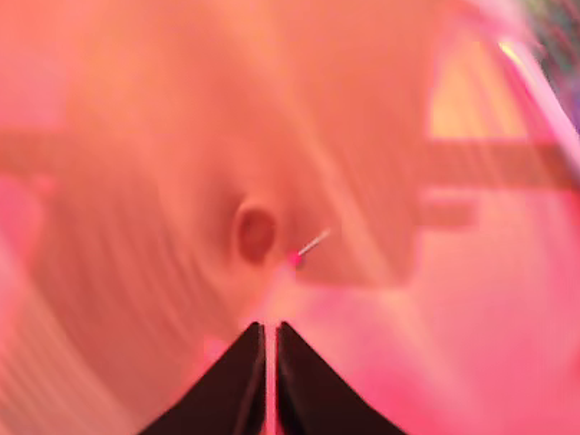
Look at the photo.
Weighing the spot at [266, 221] against the box seen at [566, 45] for camera distance, the nearer is the box seen at [566, 45].
The distance separating the spot at [514, 147] and the dark knot seen at [256, 230] is roughly 71 mm.
The z-distance from the camera to the pin seen at [300, 254] is 180 mm.
